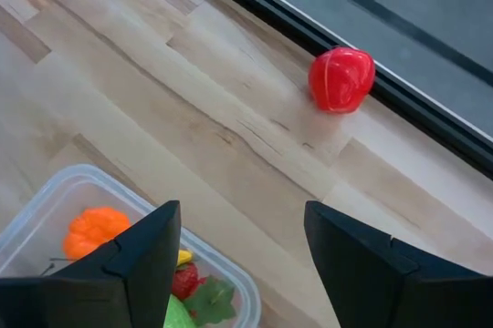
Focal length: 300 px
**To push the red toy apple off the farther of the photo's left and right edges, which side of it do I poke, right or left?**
right

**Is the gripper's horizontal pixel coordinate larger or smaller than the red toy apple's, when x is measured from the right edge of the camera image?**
larger

